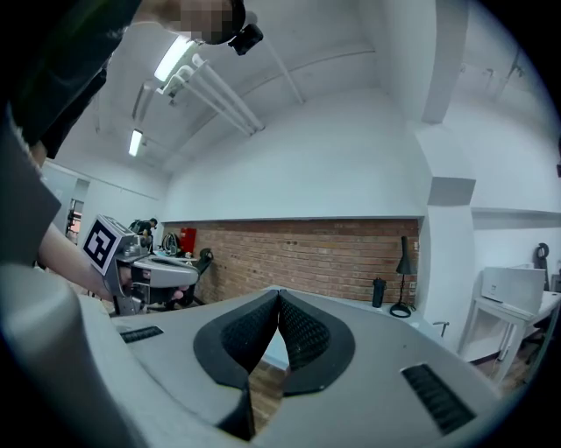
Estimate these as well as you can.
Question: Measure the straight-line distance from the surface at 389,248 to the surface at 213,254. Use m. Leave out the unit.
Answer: 2.12

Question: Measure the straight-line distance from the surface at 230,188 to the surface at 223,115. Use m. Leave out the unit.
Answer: 1.10

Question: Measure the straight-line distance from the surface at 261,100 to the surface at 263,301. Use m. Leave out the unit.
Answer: 2.31

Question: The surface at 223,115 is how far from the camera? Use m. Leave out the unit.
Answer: 1.48

